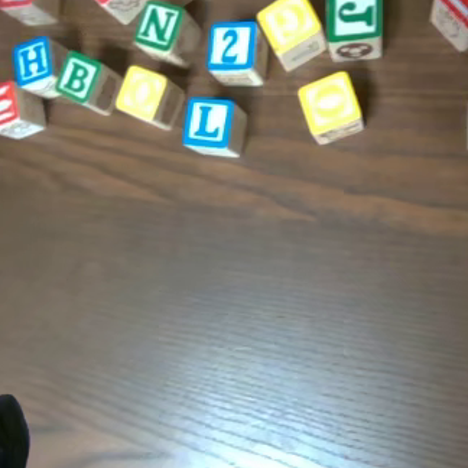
delta to the yellow block located at [143, 83] (gripper frame) (cm; positive means right and up and forward): [-6.8, +4.3, +24.7]
